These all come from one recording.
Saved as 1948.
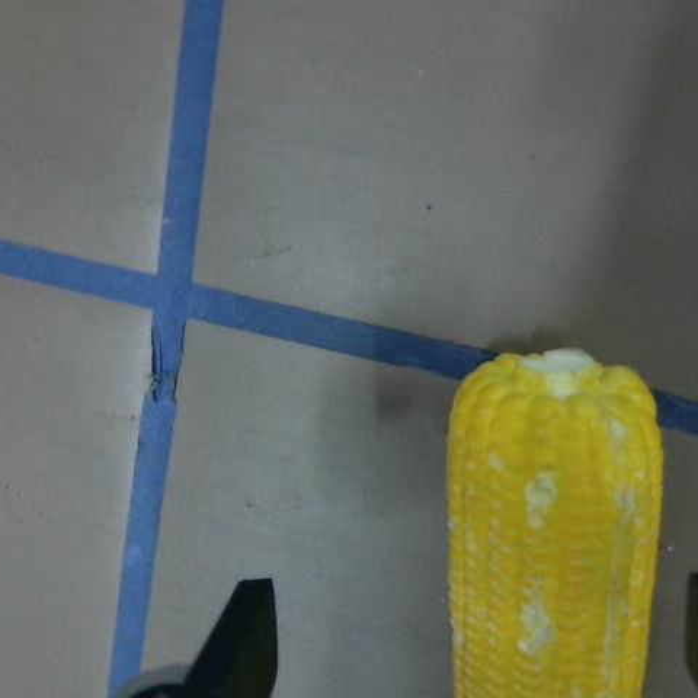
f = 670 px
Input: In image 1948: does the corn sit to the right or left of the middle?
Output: Right
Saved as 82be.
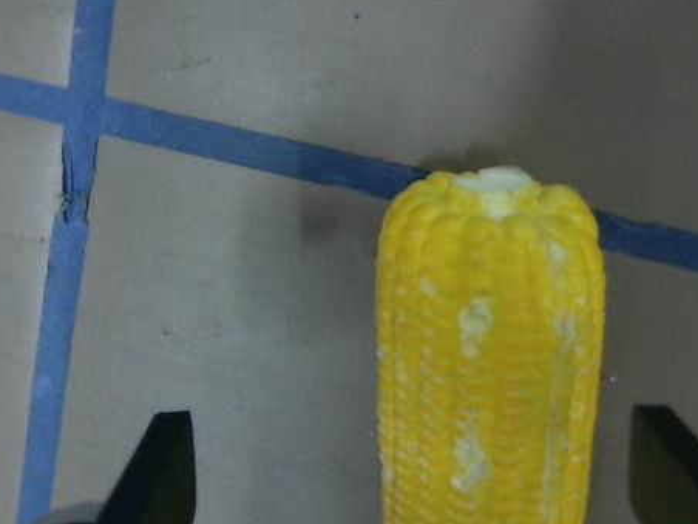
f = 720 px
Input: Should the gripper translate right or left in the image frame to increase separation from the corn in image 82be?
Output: Left
